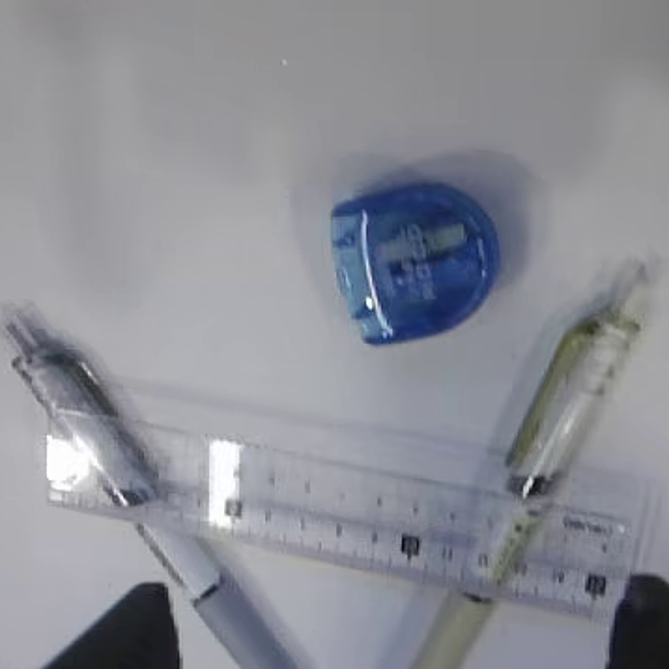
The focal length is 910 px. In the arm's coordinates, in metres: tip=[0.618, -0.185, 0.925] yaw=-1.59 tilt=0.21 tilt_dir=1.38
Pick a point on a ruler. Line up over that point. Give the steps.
Ruler: at (398, 524)
Where the gripper would land: (479, 321)
Offset right in the picture ≈ -0.019 m
Offset up in the picture ≈ -0.055 m
Picture right, in the arm's axes = (cos(yaw), sin(yaw)) = (cos(-1.59), sin(-1.59)) = (-0.019, -1.000)
Picture up, in the arm's axes = (-sin(yaw), cos(yaw)) = (1.000, -0.019)
Move = offset right × picture right + offset up × picture up = -0.019 × (-0.019, -1.000) + (-0.055) × (1.000, -0.019) = (-0.055, 0.020) m
Goal = tip + move = (0.618, -0.185) + (-0.055, 0.020) = (0.563, -0.165) m
Length of the move = √((-0.055)² + 0.020²) = 0.059 m
Lined up already (within 0.02 m)? 0.059 ≥ 0.02, so no
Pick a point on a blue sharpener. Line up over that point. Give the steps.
Blue sharpener: at (415, 247)
Where the gripper would land: (479, 321)
Offset right in the picture ≈ -0.014 m
Offset up in the picture ≈ 0.023 m
Picture right, in the arm's axes = (cos(yaw), sin(yaw)) = (cos(-1.59), sin(-1.59)) = (-0.019, -1.000)
Picture up, in the arm's axes = (-sin(yaw), cos(yaw)) = (1.000, -0.019)
Move = offset right × picture right + offset up × picture up = -0.014 × (-0.019, -1.000) + 0.023 × (1.000, -0.019) = (0.023, 0.014) m
Goal = tip + move = (0.618, -0.185) + (0.023, 0.014) = (0.641, -0.171) m
Length of the move = √(0.023² + 0.014²) = 0.027 m
Lined up already (within 0.02 m)? 0.027 ≥ 0.02, so no
